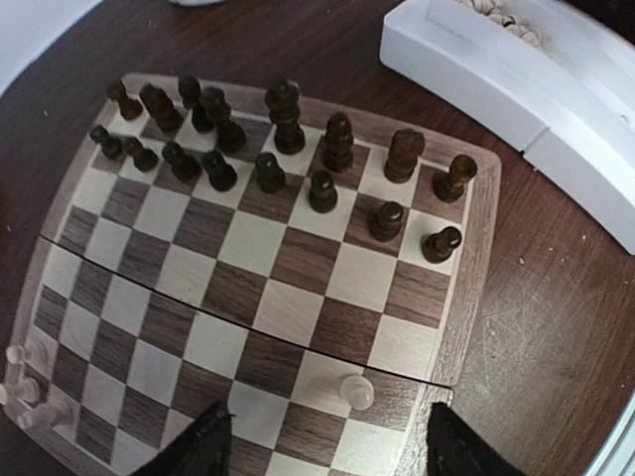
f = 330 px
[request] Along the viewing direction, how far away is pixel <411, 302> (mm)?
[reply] 166
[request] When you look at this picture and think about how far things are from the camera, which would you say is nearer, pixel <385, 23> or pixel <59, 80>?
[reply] pixel <385, 23>
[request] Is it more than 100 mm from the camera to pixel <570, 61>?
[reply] yes
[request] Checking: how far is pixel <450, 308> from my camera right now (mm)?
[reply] 165
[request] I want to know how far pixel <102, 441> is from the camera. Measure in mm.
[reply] 149
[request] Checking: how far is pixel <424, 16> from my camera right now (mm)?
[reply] 200
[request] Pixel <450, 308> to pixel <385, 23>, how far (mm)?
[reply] 194
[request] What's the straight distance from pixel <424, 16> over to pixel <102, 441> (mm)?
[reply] 361
